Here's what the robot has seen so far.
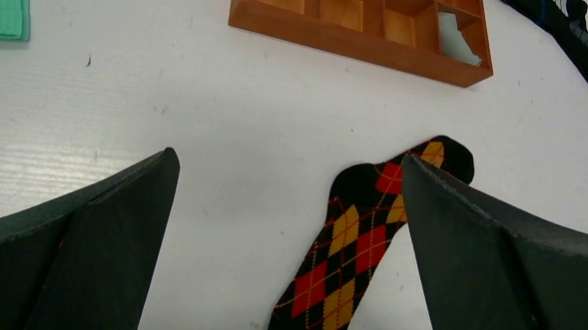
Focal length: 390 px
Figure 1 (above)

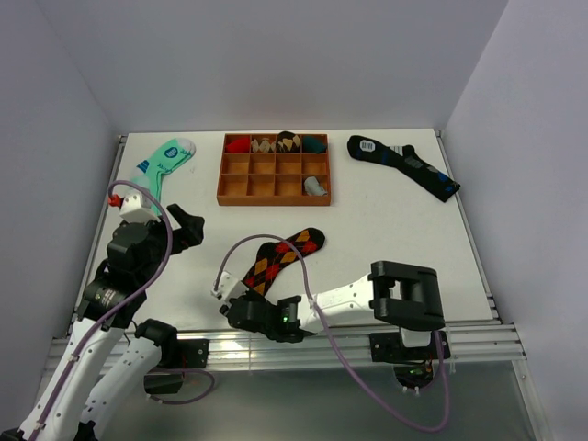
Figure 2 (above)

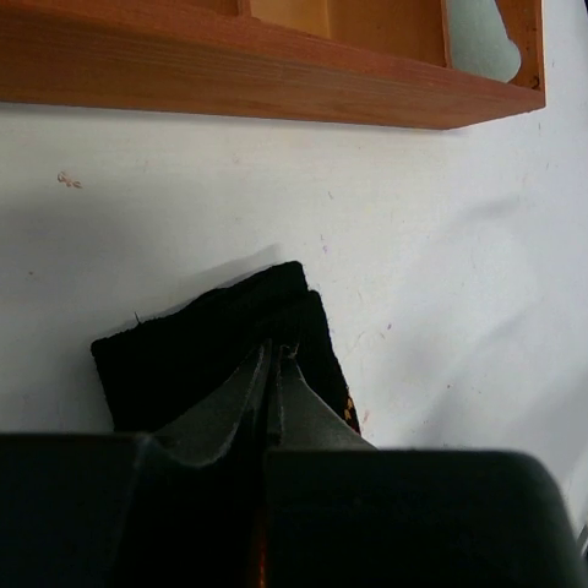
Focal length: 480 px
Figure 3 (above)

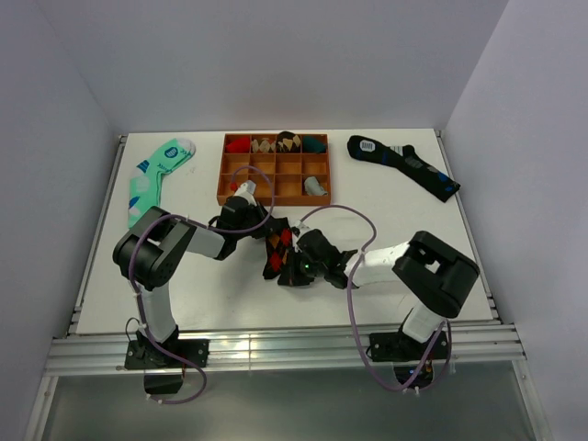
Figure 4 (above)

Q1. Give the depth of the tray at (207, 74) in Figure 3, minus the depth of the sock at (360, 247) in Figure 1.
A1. -29.4 cm

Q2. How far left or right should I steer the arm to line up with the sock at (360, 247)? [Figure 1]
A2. 6.4 cm right

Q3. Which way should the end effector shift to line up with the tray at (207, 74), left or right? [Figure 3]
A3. left

